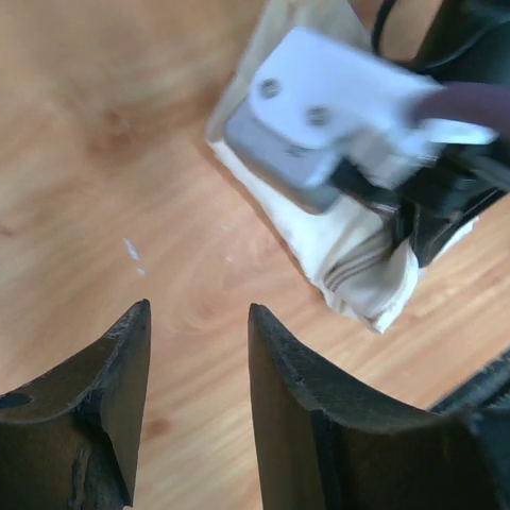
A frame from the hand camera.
The cream cloth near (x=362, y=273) is located sixteen centimetres from the end effector's fingertips.
